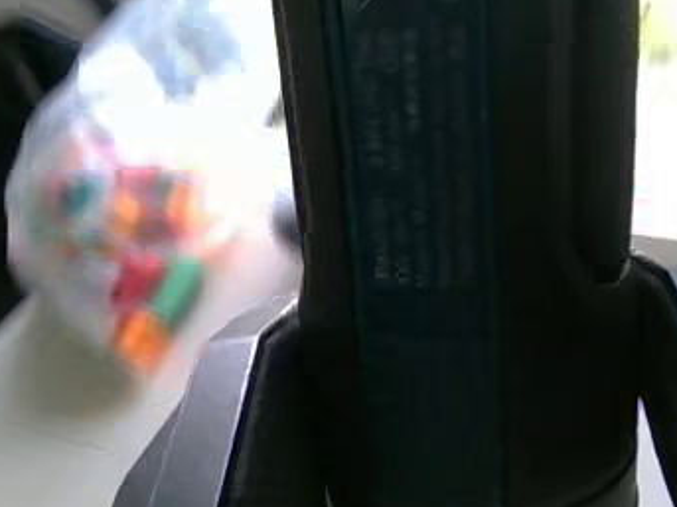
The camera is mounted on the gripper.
The photo places pixel (439, 103) at a depth of 6.6 centimetres.
Pixel (421, 429) has a depth from the camera of 7.7 centimetres.
The z-distance from the camera to pixel (166, 239) is 61.2 centimetres.
Looking through the camera, pixel (231, 421) is about 7.1 centimetres away.
The distance from the camera to pixel (602, 502) is 8.0 centimetres.
In the real scene, pixel (166, 239) and pixel (403, 442) are separated by 55.2 centimetres, point to point.
The range from the camera to pixel (403, 442) is 7.9 centimetres.
